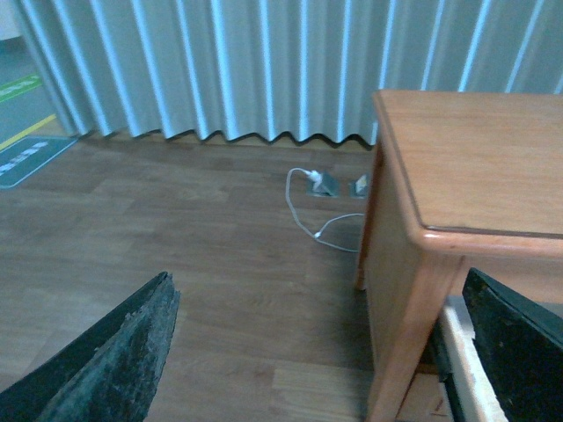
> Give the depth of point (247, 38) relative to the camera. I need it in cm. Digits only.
143.3
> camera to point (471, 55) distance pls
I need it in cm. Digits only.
135.0
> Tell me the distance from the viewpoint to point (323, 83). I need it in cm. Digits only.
154.8
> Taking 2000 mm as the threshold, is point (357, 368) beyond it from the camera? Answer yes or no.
no
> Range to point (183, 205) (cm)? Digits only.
131.0
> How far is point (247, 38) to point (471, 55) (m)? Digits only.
0.886
